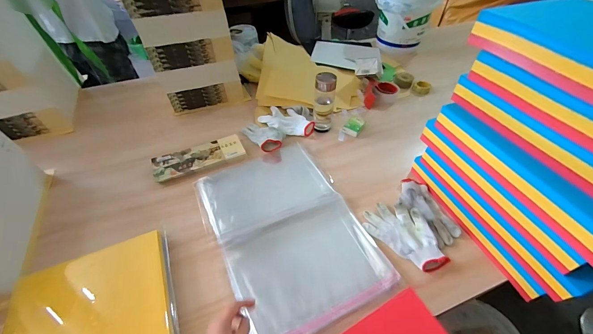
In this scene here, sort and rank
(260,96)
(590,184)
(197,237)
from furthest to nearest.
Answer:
(260,96) → (197,237) → (590,184)

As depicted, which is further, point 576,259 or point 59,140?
point 59,140

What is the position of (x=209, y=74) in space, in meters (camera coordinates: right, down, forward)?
(-0.299, -0.318, 0.930)

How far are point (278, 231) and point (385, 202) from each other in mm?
288

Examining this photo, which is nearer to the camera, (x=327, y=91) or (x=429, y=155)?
(x=429, y=155)

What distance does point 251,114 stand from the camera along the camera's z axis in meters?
0.96

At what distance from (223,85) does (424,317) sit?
0.90m

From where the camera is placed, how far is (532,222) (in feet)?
1.64

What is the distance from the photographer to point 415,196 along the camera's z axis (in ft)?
2.37

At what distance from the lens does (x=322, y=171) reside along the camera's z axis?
0.80m

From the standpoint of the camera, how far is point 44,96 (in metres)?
0.87

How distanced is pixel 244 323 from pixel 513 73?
25.84 inches

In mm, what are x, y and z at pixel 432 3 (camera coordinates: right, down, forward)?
(577, -690, 1146)

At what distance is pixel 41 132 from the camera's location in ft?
2.98

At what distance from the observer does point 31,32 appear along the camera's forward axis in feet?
2.88

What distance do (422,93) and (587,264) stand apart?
770 mm

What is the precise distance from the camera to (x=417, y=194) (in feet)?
2.38

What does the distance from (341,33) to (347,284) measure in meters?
2.32

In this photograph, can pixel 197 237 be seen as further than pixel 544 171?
Yes

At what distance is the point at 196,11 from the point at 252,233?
659 mm

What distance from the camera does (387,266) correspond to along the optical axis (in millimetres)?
587

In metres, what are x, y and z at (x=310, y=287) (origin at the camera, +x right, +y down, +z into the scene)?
(0.030, 0.255, 0.573)

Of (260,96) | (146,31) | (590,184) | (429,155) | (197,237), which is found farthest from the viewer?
(260,96)
